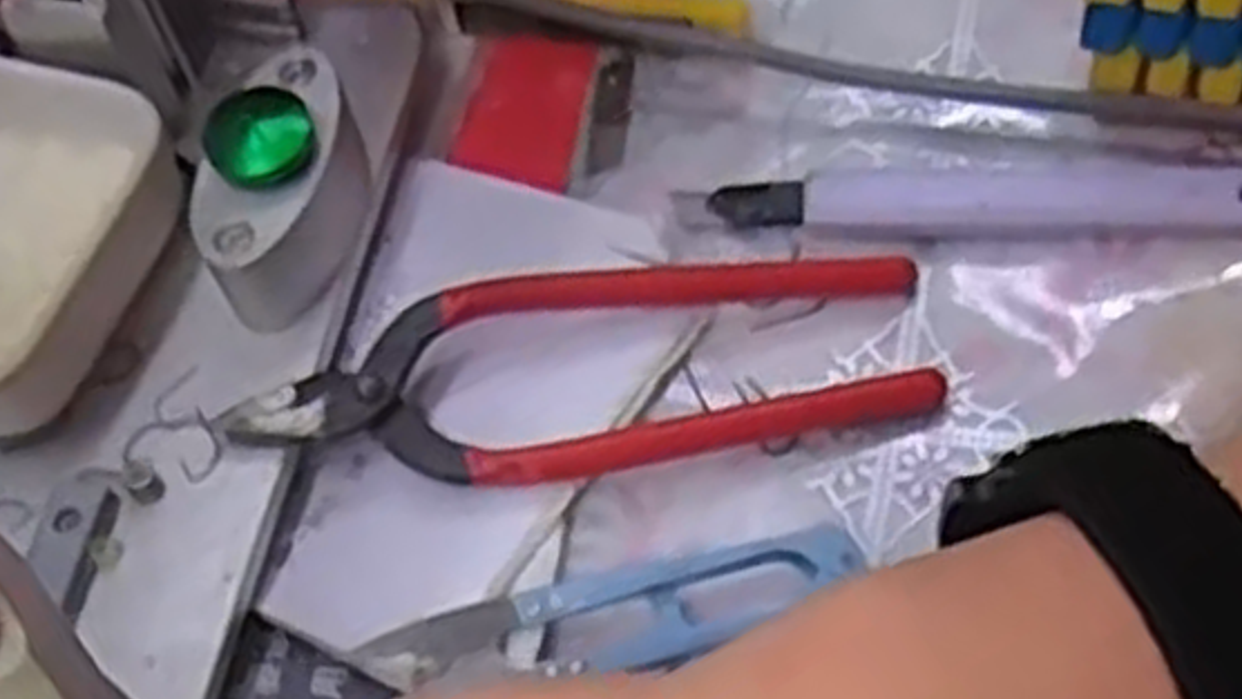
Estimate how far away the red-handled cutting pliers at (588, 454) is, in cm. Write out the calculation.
Opposite edges: (220, 430), (932, 369)
Physical size across the view ≈ 15.2 cm
Size in the image = √((932 - 220)² + (430 - 369)²) = 715 px
Focal length ≈ 1670 px
Distance from the camera = focal length × physical size / size in the image = 1670 × 15.2 / 715 = 35.5 cm
